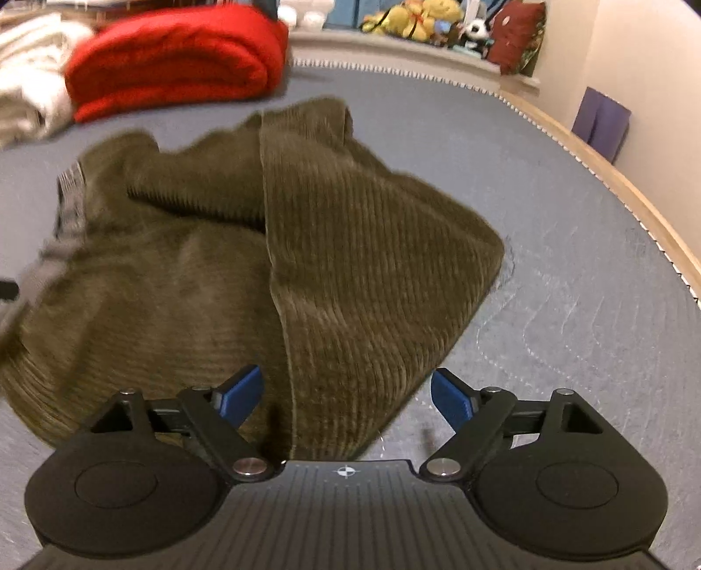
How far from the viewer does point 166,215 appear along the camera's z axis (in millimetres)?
277

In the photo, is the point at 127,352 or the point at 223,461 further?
the point at 127,352

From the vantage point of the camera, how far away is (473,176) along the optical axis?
506 millimetres

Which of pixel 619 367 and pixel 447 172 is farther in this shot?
pixel 447 172

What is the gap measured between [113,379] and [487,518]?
24.5 centimetres

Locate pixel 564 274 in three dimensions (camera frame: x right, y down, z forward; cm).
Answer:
(27.8, -3.5, 36.1)

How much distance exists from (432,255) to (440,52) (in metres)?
1.285

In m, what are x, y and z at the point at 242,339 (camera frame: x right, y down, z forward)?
(-0.074, 0.026, 0.214)

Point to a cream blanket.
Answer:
[31,65]

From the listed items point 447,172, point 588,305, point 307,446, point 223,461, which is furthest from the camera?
point 447,172

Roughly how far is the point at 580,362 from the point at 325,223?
0.930 feet

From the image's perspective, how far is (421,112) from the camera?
72.5 cm

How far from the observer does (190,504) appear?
0.044m

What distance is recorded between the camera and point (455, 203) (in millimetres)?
319

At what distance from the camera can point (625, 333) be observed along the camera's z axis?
30.7 cm

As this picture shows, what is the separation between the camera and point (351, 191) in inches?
10.54

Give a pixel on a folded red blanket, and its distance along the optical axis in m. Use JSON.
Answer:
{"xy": [175, 61], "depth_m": 0.518}

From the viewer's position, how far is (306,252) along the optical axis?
0.805 ft

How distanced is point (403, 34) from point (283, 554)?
163.3 cm
